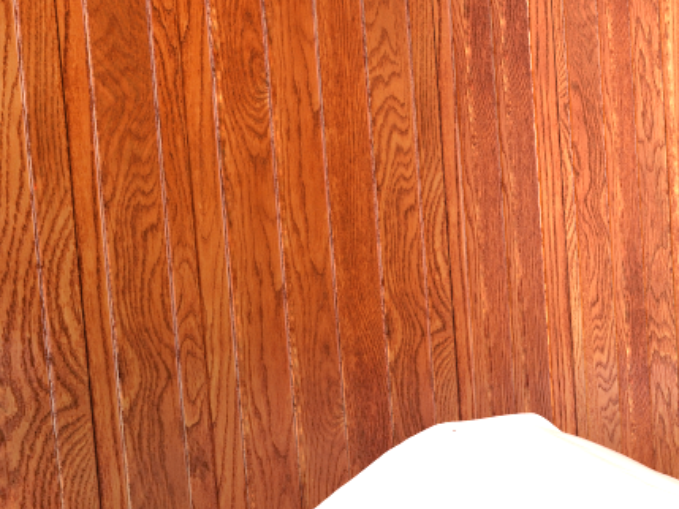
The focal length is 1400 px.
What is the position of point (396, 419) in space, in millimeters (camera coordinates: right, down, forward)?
(109, 313, 2665)

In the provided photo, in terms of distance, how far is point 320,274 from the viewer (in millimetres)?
2525

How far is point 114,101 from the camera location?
2.22 meters

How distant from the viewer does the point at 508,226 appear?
287cm

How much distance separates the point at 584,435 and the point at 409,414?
0.56 metres

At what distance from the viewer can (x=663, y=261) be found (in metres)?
3.25

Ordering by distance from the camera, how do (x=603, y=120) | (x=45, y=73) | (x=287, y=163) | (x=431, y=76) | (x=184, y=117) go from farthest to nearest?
1. (x=603, y=120)
2. (x=431, y=76)
3. (x=287, y=163)
4. (x=184, y=117)
5. (x=45, y=73)

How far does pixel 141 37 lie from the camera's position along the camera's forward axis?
225 cm

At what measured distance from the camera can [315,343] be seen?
2.52 meters

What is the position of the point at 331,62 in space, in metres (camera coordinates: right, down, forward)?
(-0.01, -0.35, 2.53)

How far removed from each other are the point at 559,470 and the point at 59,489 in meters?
0.93

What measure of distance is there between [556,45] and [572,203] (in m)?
0.34

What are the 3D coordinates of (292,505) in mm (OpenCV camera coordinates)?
(-83, 442, 2495)

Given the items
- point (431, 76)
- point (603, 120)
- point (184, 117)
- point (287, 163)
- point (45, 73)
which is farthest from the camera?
point (603, 120)

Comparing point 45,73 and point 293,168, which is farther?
point 293,168

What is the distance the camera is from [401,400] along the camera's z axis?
8.77 feet

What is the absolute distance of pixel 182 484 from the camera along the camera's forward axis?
2333 millimetres

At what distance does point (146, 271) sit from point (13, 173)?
0.28m

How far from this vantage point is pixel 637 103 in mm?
3162

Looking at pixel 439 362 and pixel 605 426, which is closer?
pixel 439 362

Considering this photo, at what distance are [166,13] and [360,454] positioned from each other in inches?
34.9

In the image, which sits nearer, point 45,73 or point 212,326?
point 45,73

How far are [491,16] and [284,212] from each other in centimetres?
68
